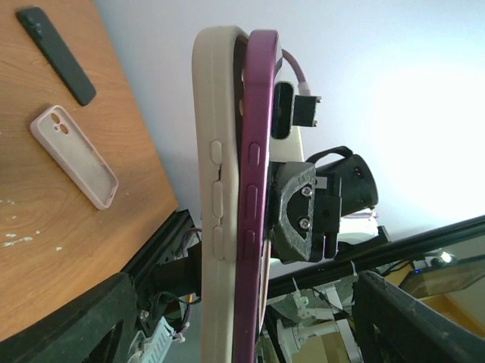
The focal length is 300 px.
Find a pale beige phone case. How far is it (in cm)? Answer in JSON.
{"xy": [54, 128], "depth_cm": 40.1}
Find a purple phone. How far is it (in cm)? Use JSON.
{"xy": [263, 52], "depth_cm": 7.8}
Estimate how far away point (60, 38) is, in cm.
47.6
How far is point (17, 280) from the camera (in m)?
0.278
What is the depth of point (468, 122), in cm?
70.4
